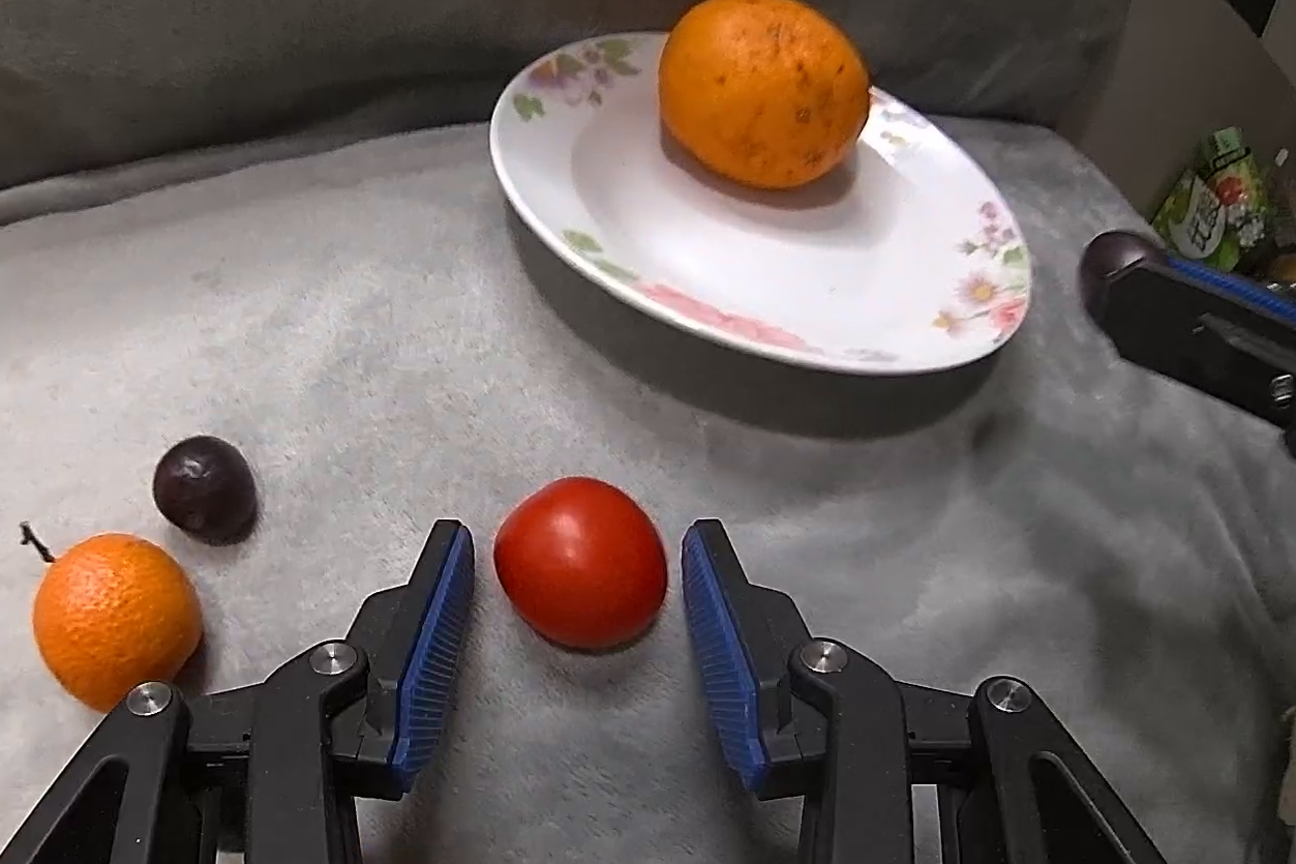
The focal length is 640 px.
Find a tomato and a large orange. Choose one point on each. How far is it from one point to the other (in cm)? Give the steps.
Tomato: pixel (576, 556), depth ≈ 10.6 cm
Large orange: pixel (765, 89), depth ≈ 17.6 cm
Offset across the image ≈ 13.2 cm
Depth offset = 17.6 - 10.6 = 7.0 cm
Straight-line distance = √(offset across the image² + depth offset²) = √(13.2² + 7.0²) = 14.9 cm
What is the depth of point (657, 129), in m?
0.22
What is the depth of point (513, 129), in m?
0.18
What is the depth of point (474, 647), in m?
0.12
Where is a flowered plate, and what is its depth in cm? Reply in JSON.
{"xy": [898, 262], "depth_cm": 19.4}
